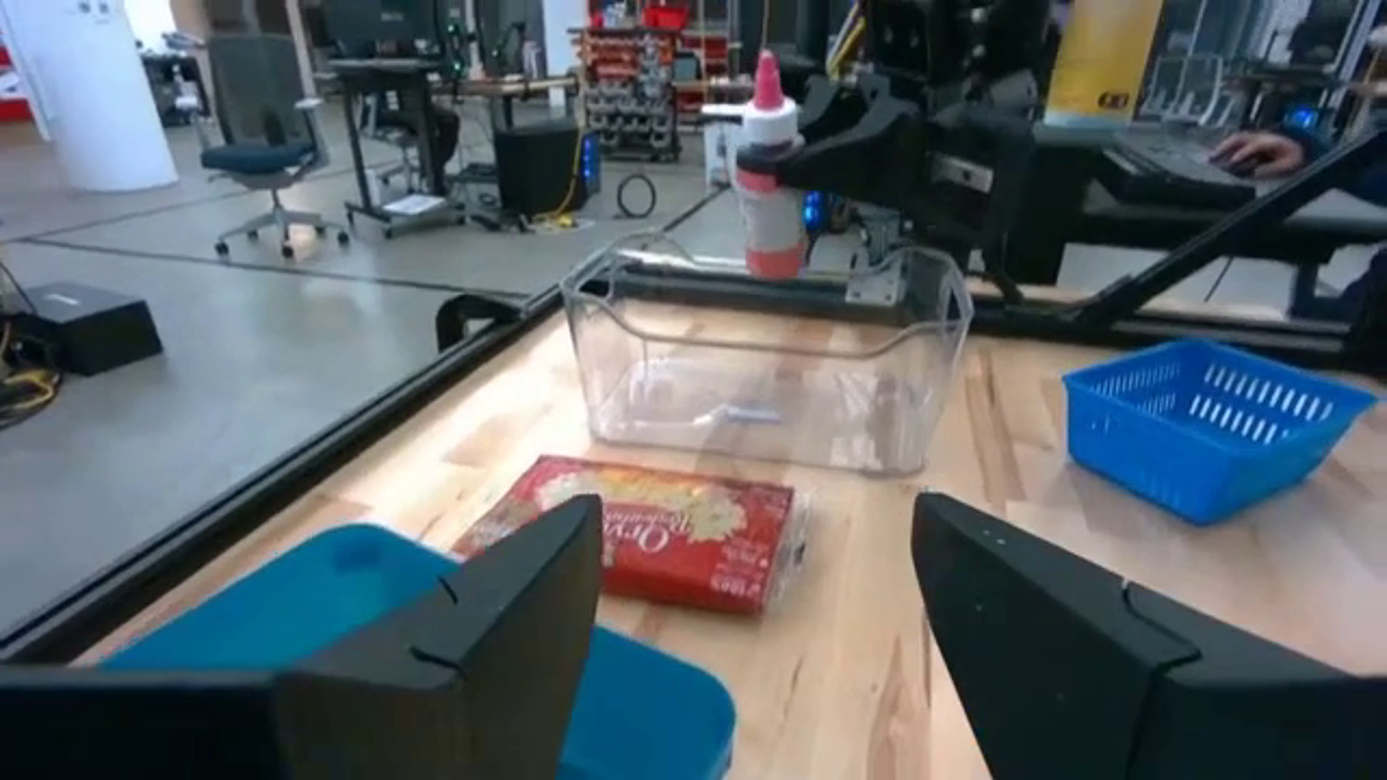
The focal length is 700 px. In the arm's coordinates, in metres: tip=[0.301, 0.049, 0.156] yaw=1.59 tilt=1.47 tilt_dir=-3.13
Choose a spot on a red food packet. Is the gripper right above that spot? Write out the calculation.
Red food packet: pixel (659, 531)
Where the gripper would land: below the picture
Gap right in the picture ≈ -0.030 m
Gap up in the picture ≈ 0.199 m
Picture right, in the arm's axes = (cos(yaw), sin(yaw)) = (cos(1.59), sin(1.59)) = (-0.019, 1.000)
Picture up, in the arm's axes = (-sin(yaw), cos(yaw)) = (-1.000, -0.019)
Move = gap right × picture right + gap up × picture up = -0.030 × (-0.019, 1.000) + 0.199 × (-1.000, -0.019) = (-0.198, -0.034) m
New position = tip + move = (0.301, 0.049) + (-0.198, -0.034) = (0.103, 0.015) m
Distance to move = √((-0.198)² + (-0.034)²) = 0.201 m
Lined up (within 0.02 m)? 0.201 ≥ 0.02, so no
